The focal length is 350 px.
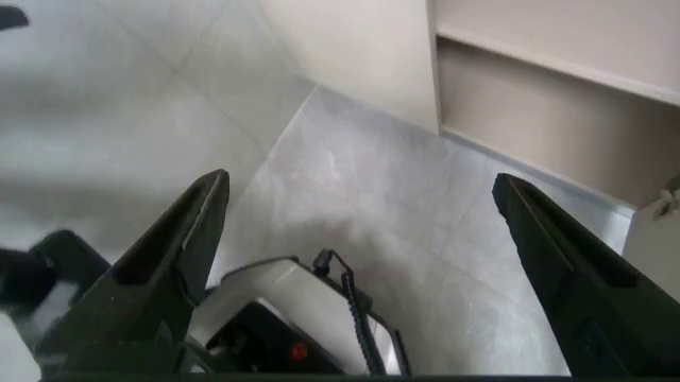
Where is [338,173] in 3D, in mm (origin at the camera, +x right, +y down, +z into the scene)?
(-1, -44, 954)

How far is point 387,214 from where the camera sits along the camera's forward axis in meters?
0.877

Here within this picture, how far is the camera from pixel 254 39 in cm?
80.1

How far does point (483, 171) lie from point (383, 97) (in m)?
0.307

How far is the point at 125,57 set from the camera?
60.4 cm

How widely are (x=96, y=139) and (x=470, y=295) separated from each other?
0.810 m

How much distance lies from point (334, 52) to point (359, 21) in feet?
0.528

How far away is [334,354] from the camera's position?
0.571m

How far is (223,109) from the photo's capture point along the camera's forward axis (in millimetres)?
832

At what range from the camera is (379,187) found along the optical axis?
90.6 cm

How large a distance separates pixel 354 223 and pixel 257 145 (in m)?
0.353

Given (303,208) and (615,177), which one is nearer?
(615,177)

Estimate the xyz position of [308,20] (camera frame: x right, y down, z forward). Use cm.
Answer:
(-5.6, -31.2, 64.4)

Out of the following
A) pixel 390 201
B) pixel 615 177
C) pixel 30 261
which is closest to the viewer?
pixel 30 261

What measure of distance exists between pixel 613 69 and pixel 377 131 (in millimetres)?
584

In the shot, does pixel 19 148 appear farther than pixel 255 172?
No

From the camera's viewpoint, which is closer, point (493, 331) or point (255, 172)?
point (493, 331)

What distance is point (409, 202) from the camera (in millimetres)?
870

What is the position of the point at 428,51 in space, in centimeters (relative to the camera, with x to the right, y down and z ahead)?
(13.5, -20.7, 52.2)

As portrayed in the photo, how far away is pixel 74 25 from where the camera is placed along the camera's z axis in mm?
522

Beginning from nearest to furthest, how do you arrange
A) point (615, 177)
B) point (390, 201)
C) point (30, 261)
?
point (30, 261) < point (615, 177) < point (390, 201)

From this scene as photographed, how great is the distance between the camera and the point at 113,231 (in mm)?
765

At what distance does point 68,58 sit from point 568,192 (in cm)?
97.7
